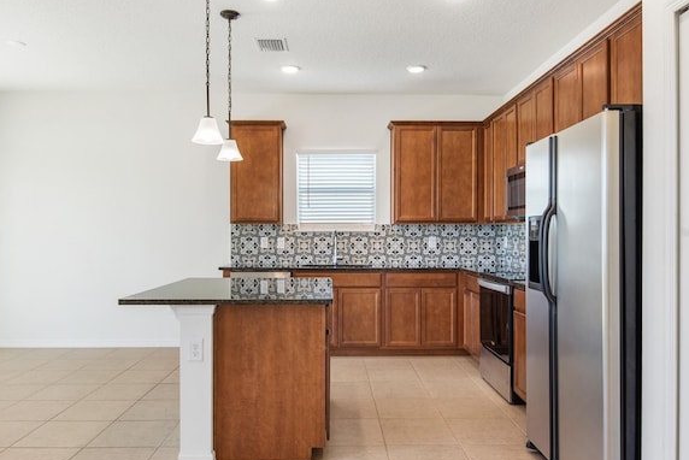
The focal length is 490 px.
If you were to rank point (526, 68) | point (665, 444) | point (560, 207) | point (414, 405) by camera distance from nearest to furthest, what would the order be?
point (665, 444)
point (560, 207)
point (414, 405)
point (526, 68)

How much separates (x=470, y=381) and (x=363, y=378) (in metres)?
0.91

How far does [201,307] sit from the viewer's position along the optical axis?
8.35ft

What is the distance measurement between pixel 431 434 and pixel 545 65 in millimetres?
3325

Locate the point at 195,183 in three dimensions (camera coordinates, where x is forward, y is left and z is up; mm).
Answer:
(5415, 1652, 514)

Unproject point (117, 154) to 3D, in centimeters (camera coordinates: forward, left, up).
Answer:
(539, 252, 83)

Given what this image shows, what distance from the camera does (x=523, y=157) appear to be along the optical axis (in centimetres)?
416

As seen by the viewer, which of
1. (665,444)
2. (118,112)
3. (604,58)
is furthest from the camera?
(118,112)

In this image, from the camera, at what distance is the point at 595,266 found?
2.12 metres

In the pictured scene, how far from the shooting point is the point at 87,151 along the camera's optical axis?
5.39 m

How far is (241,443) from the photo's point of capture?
2626mm

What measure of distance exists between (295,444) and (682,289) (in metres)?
1.97

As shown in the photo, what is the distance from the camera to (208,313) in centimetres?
255

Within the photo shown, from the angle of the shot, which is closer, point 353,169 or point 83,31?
point 83,31

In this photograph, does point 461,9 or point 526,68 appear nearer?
point 461,9

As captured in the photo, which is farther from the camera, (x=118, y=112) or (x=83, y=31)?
(x=118, y=112)

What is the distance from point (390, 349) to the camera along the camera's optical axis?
5.00 m

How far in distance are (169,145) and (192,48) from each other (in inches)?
63.7

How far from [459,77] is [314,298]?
3.24 m

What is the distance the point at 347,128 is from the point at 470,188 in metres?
1.50

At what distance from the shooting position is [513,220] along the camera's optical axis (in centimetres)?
439

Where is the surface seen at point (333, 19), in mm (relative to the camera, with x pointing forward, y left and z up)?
(3513, 83, 1504)

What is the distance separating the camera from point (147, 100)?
5407 mm
